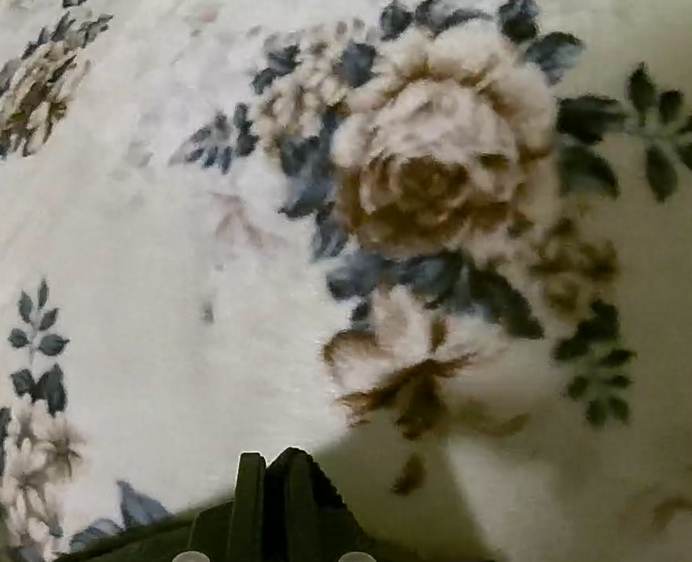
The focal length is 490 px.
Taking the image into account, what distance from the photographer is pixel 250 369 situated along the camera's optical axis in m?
0.21

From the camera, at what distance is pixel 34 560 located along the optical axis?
23.6 centimetres

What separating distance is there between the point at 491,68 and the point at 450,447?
6.36 inches

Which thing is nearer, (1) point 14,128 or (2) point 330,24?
(2) point 330,24

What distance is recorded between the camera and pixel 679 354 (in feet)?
0.48

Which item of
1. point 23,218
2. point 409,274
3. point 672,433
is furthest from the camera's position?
point 23,218

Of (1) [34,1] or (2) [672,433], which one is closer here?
(2) [672,433]

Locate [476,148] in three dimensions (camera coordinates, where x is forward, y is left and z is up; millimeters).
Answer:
(194, -56, 56)

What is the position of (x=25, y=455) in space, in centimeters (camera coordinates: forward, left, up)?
(25.8, 21.3, -11.4)

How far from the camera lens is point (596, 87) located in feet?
0.59

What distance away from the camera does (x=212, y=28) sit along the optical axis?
276 millimetres

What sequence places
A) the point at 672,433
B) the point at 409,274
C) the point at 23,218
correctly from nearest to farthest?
the point at 672,433 < the point at 409,274 < the point at 23,218

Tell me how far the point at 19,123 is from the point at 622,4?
1.519ft

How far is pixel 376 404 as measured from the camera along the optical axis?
0.19m

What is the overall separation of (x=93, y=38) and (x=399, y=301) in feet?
1.13

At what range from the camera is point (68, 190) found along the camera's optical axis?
0.966 feet

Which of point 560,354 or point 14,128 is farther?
point 14,128

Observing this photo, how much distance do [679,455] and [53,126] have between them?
439mm

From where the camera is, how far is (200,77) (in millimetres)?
269

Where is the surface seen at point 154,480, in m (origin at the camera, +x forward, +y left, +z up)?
(0.216, 0.095, -0.100)

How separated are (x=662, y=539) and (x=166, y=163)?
0.30 metres

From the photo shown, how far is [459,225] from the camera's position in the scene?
191 millimetres

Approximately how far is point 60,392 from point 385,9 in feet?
0.95
